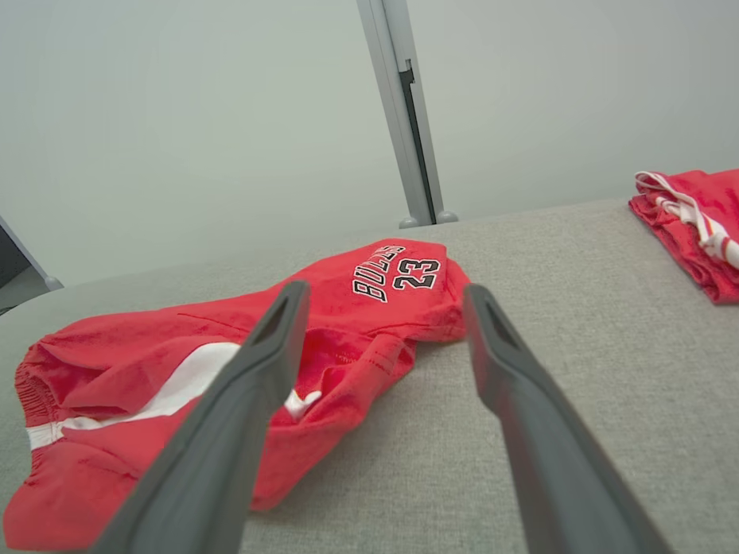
Camera distance of point (x=176, y=304)?
40.9 cm.
Who's farther from the camera here, point (x=721, y=215) or point (x=545, y=187)?
Point (x=545, y=187).
Tell me the distance from the viewpoint to point (x=625, y=171).
58.4 cm.
Tell me the distance from the viewpoint to point (x=398, y=341).
22.7 cm.
